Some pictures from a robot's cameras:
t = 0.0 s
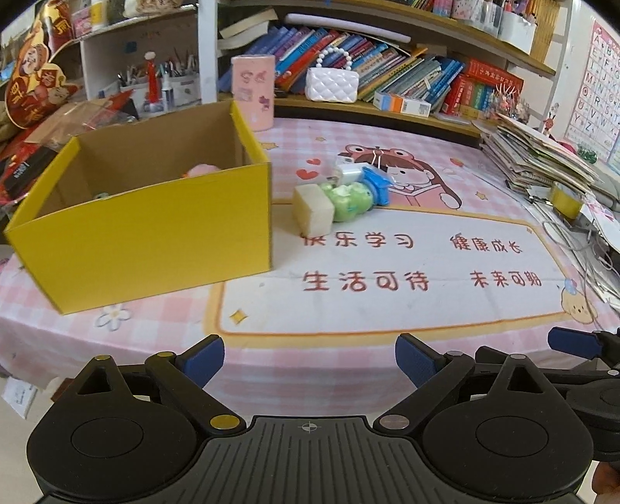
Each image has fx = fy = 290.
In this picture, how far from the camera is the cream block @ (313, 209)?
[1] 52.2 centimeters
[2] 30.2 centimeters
2
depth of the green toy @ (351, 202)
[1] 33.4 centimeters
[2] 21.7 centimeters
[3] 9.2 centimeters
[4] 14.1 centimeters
1
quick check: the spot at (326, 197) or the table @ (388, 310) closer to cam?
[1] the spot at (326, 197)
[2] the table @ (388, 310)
2
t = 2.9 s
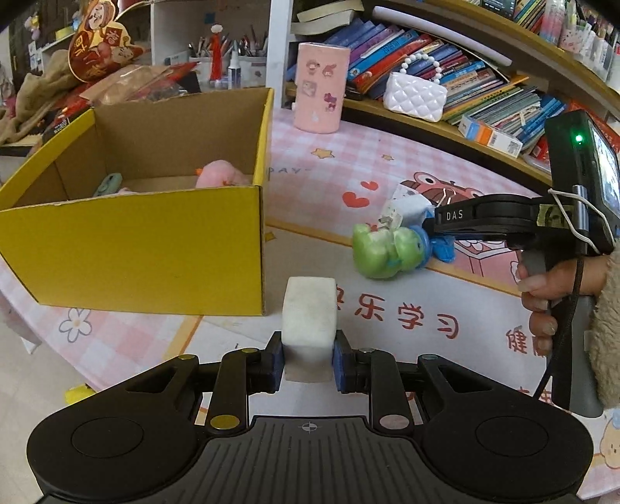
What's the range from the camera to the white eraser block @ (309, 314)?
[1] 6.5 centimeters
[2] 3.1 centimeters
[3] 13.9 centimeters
3
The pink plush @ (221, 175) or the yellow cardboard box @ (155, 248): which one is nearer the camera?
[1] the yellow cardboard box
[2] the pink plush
1
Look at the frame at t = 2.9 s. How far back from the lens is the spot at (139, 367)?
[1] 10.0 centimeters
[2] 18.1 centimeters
2
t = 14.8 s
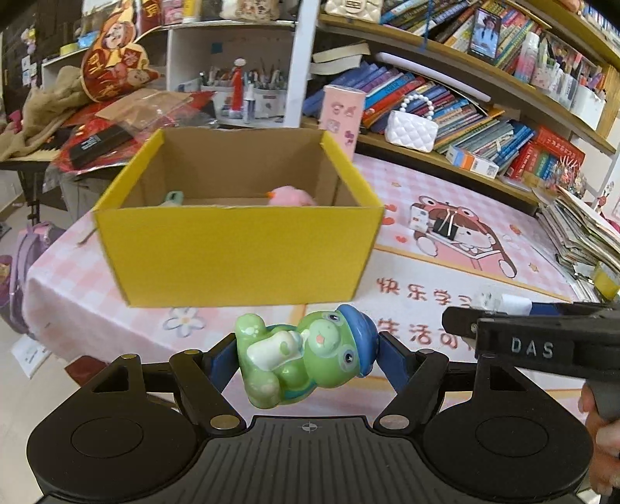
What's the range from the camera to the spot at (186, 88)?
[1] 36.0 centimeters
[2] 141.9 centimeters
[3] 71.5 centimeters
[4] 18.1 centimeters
3
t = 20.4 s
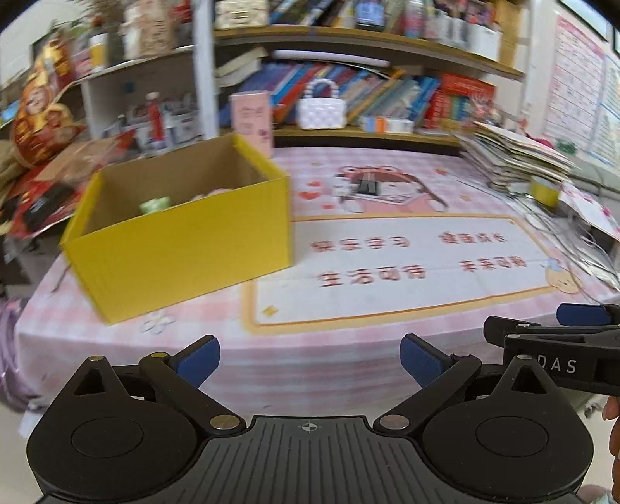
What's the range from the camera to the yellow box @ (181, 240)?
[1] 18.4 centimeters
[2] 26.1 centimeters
2
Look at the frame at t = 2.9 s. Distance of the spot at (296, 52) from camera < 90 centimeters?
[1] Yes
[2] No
1
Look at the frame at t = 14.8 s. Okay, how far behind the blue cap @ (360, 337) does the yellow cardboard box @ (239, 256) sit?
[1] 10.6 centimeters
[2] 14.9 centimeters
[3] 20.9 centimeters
1
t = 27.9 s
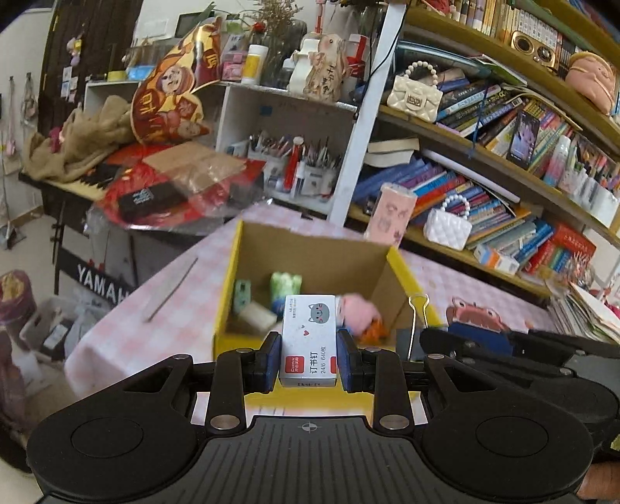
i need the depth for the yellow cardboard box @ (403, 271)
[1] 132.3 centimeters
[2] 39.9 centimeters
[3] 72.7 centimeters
2
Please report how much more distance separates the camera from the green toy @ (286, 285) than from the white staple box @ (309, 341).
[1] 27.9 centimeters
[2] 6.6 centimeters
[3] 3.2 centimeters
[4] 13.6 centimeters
1
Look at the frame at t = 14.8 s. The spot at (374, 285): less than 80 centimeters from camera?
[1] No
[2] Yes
2
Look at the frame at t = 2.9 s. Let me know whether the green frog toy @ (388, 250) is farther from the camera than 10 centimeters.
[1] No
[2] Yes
2
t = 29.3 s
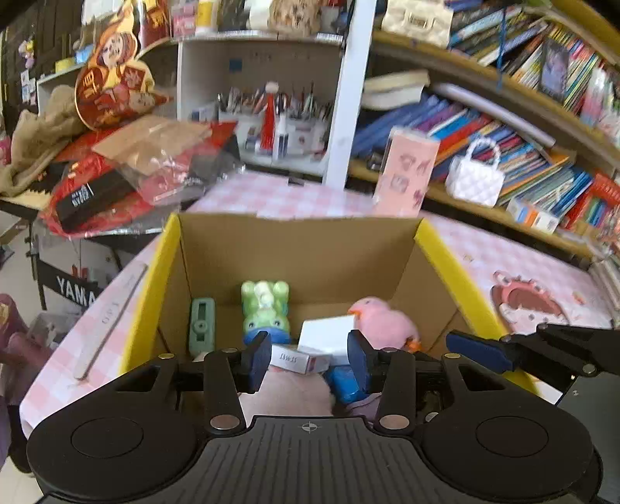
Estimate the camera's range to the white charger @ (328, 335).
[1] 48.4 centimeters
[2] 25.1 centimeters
2
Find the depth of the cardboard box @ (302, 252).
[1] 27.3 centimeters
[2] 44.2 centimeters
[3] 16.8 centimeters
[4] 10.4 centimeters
1
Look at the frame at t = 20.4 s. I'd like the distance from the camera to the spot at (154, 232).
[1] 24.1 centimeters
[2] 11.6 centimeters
1
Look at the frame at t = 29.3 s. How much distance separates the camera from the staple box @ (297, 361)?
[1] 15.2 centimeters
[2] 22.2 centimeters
2
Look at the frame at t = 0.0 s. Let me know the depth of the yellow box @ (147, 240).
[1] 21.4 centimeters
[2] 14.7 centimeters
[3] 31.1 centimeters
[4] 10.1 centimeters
1
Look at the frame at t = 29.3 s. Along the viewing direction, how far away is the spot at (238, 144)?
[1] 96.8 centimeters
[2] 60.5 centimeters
2
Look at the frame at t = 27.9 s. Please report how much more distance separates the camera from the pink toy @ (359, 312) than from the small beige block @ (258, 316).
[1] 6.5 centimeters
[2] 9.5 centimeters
1
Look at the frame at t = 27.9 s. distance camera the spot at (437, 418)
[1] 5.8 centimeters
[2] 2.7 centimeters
1
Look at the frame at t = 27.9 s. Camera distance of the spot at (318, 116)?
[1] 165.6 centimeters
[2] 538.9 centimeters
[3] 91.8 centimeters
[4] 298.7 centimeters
3
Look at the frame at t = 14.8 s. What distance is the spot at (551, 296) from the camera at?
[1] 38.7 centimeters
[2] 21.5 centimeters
1
